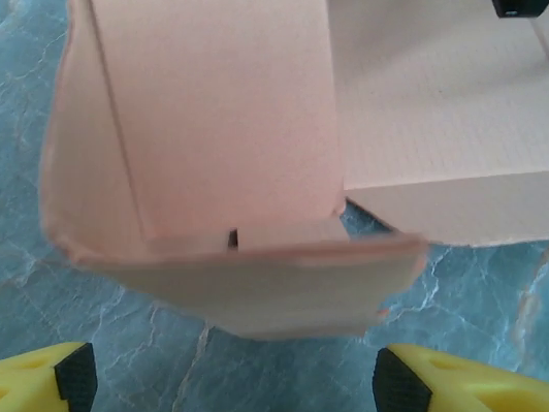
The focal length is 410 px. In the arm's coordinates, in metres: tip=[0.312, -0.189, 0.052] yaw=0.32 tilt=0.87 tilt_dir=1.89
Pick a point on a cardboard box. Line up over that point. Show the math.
Cardboard box: pixel (196, 128)
Where the gripper would land: (239, 370)
Gap right in the image ≈ -0.005 m
Gap up in the image ≈ 0.034 m
Image right, in the arm's axes = (cos(yaw), sin(yaw)) = (cos(0.32), sin(0.32)) = (0.949, 0.315)
Image up, in the arm's axes = (-sin(yaw), cos(yaw)) = (-0.315, 0.949)
Move = gap right × image right + gap up × image up = -0.005 × (0.949, 0.315) + 0.034 × (-0.315, 0.949) = (-0.015, 0.031) m
New position = tip + move = (0.312, -0.189) + (-0.015, 0.031) = (0.297, -0.158) m
Length of the move = √((-0.015)² + 0.031²) = 0.034 m
Lined up already (within 0.02 m)? 0.034 ≥ 0.02, so no
